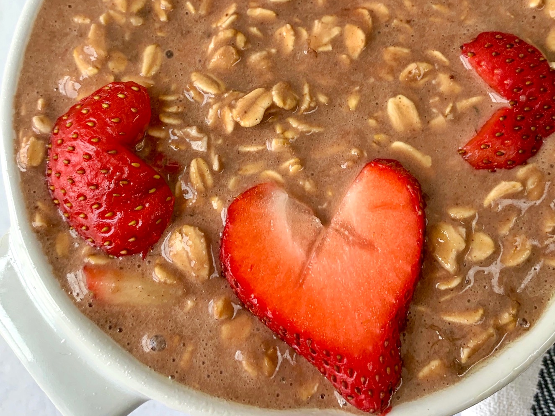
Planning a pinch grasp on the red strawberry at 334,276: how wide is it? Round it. Approx. 4 centimetres.
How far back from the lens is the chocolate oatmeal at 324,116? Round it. Approx. 22 centimetres.
